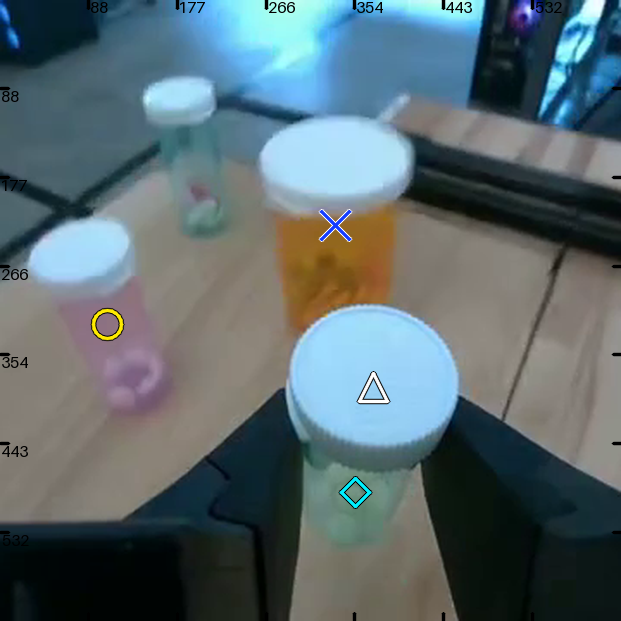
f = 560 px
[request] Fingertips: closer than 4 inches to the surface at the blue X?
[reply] Yes
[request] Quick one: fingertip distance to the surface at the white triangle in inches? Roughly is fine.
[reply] ~1 inch
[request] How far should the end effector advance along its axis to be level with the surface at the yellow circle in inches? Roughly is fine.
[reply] ~2 inches
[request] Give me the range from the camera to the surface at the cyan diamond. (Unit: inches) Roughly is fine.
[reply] ~4 inches
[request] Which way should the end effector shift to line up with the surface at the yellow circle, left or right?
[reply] Left
